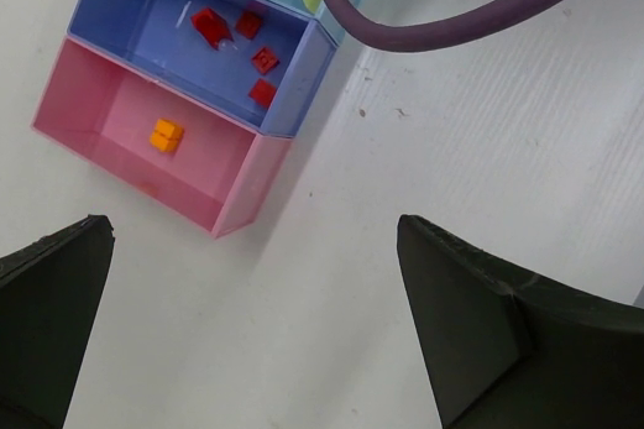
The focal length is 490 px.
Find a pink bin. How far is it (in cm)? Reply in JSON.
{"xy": [99, 110], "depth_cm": 40.4}
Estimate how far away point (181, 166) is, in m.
0.391
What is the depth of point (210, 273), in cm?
38.9
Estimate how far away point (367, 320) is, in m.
0.352
